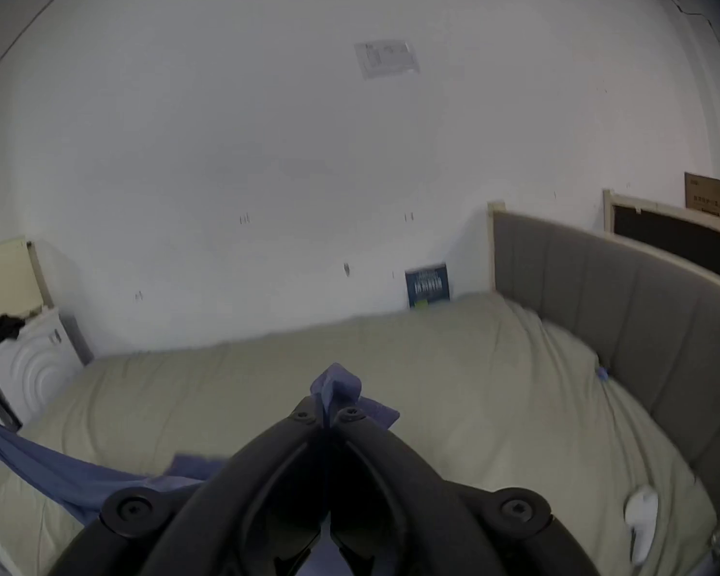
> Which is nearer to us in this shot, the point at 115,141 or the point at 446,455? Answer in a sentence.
Comparing how far the point at 115,141 and the point at 446,455 are from the camera, the nearer is the point at 446,455.
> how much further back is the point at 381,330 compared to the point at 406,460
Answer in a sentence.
The camera's distance to the point at 381,330 is greater than its distance to the point at 406,460 by 850 millimeters.
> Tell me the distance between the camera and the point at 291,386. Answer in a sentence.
Seen from the camera, the point at 291,386 lies at a depth of 707 millimeters.
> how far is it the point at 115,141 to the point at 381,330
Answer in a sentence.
A string stretched from the point at 115,141 to the point at 381,330 would measure 1379 millimeters.
